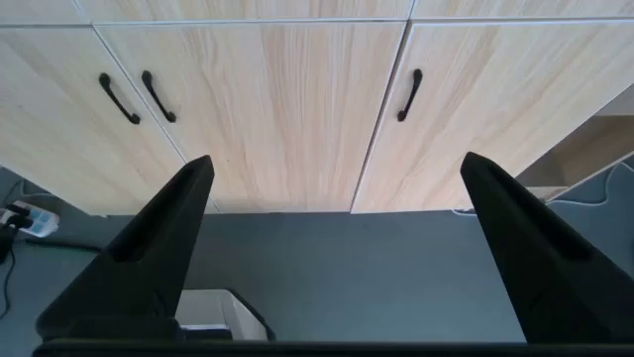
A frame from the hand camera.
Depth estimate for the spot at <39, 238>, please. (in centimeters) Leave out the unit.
104.2
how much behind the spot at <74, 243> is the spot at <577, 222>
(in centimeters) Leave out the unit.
18.1
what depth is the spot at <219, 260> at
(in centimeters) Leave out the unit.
105.5
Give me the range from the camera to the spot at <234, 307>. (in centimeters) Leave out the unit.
90.3
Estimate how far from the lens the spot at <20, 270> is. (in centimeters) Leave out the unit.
99.8
